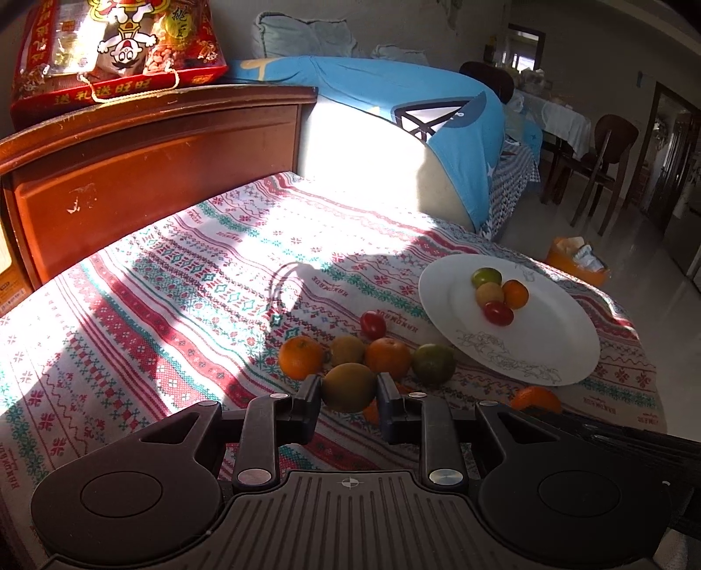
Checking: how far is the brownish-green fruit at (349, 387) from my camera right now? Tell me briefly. The brownish-green fruit at (349, 387) has a depth from the camera of 5.4 in.
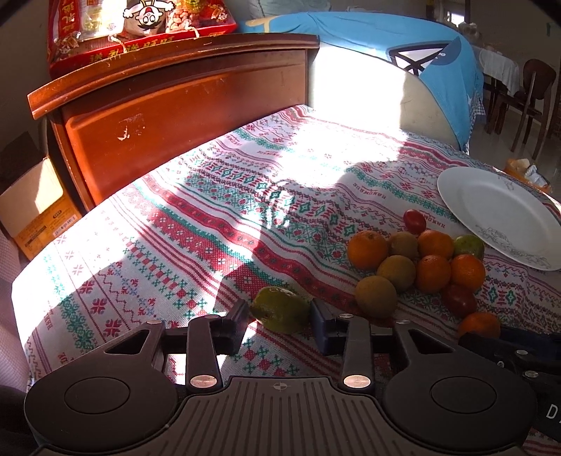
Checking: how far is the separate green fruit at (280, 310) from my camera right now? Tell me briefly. The separate green fruit at (280, 310) has a depth from the camera of 5.4 in.
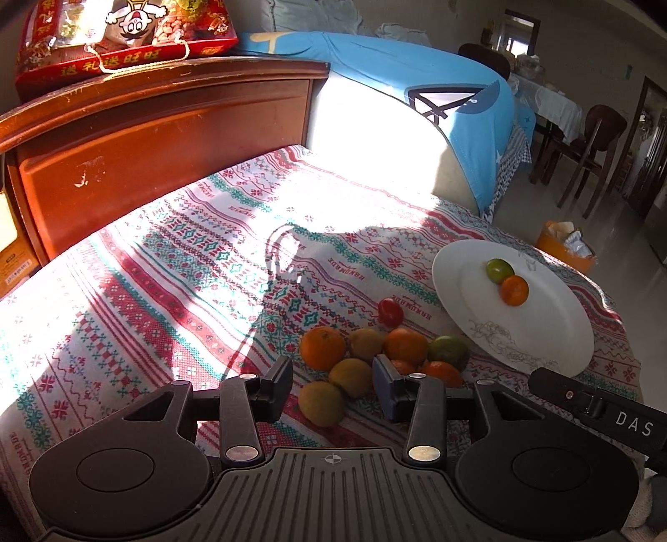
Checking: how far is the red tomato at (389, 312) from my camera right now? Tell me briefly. The red tomato at (389, 312) has a depth from the camera of 9.7 in.
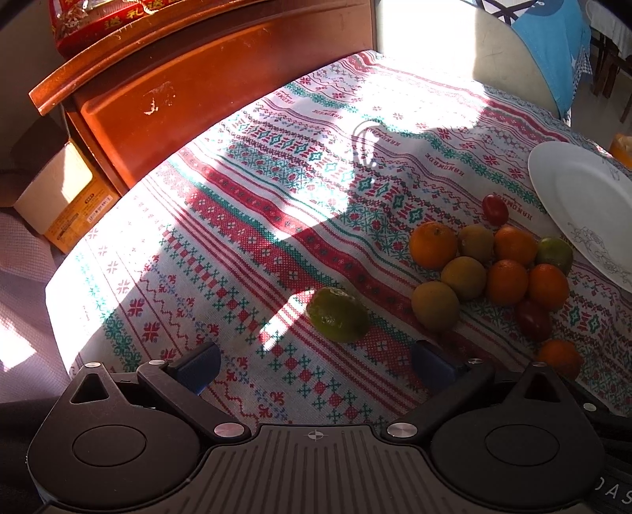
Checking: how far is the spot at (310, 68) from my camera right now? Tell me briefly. The spot at (310, 68) has a depth from the camera of 13.2 in.
